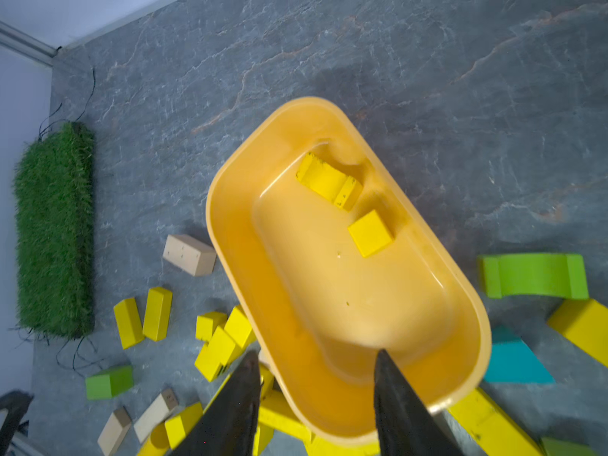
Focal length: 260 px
fingertips to the orange tub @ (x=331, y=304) - 17.0 cm
the yellow cube @ (x=587, y=323) sideways distance from gripper - 18.0 cm right
TCP approach offset of the yellow cube @ (x=587, y=323) - 6.2 cm
